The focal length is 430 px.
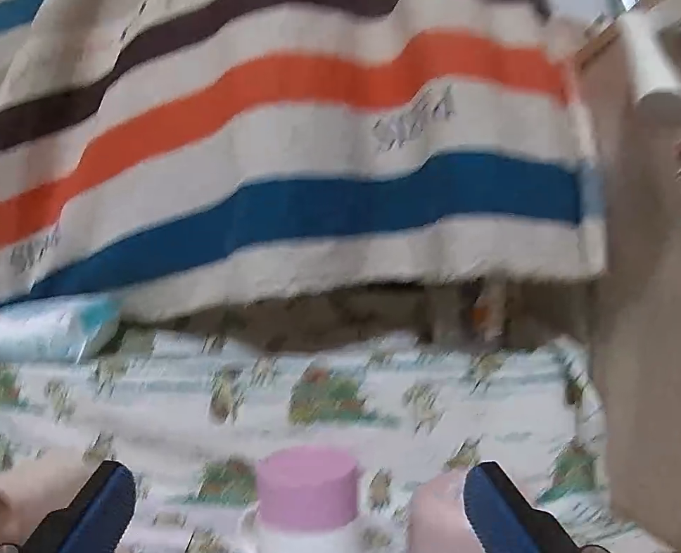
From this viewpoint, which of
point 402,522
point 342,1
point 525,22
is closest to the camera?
point 402,522

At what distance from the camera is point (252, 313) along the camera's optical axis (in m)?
0.572

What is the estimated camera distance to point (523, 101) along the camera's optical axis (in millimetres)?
392

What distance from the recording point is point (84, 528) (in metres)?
0.066

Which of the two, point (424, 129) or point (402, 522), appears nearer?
point (402, 522)

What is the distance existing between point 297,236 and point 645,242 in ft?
1.111

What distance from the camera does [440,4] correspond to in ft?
1.288

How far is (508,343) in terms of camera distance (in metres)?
0.453

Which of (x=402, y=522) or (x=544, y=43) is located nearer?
(x=402, y=522)

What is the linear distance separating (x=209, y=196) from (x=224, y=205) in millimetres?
27

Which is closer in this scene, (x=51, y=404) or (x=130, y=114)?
(x=51, y=404)

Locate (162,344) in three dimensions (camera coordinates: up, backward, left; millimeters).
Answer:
(-80, -495, 218)

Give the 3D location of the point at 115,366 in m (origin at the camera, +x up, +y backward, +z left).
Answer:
(-0.089, -0.402, 0.235)

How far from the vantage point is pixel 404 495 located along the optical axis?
0.403m

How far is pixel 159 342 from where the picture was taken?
498mm

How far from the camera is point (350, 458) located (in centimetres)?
25.4

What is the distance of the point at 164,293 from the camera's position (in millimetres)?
472

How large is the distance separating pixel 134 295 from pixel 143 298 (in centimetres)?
1.4

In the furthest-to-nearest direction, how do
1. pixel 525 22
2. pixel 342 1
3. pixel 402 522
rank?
pixel 342 1 → pixel 525 22 → pixel 402 522

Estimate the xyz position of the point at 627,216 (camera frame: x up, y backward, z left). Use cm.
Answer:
(7.2, -36.7, -29.0)

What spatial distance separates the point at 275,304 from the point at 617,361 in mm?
430

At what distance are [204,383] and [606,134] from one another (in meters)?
0.500

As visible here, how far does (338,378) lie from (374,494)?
130mm
